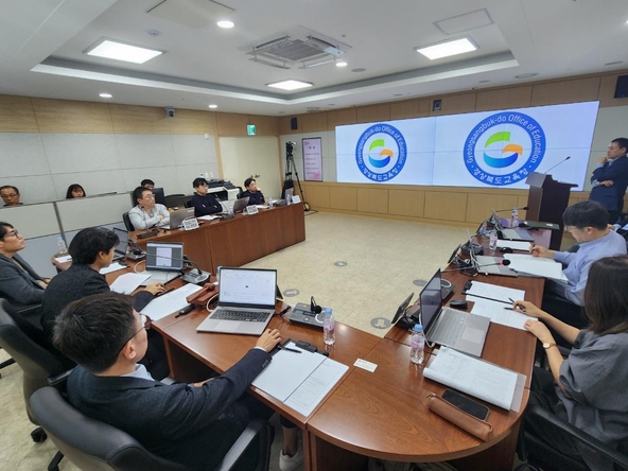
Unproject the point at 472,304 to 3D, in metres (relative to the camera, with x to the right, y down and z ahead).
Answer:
(1.00, 0.43, 1.76)

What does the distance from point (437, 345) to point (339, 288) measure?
2.17 meters

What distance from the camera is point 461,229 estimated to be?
576cm

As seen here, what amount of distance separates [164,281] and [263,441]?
5.12 feet

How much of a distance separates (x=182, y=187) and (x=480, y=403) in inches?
262

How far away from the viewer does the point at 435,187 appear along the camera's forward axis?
19.9 feet

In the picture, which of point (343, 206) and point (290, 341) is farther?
point (343, 206)

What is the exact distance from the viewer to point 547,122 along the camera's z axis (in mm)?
4714

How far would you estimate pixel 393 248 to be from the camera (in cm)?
490

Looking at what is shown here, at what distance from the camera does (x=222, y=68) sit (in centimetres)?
394

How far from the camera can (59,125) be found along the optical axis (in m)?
4.86

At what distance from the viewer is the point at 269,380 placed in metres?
1.31

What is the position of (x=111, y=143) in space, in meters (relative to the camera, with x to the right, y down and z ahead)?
(-3.67, -1.68, 5.41)

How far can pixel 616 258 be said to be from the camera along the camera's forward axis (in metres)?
1.10

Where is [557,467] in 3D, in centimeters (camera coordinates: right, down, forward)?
(101, 96, 116)

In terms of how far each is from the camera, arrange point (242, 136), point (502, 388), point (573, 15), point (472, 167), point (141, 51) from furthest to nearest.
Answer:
point (242, 136), point (472, 167), point (141, 51), point (573, 15), point (502, 388)

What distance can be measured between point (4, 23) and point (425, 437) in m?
3.59

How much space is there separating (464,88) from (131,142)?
6.30 m

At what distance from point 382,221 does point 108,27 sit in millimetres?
5677

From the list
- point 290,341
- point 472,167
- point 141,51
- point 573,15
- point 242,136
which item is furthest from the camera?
point 242,136

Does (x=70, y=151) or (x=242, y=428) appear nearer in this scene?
(x=242, y=428)

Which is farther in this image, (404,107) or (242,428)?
(404,107)

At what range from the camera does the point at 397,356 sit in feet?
4.59
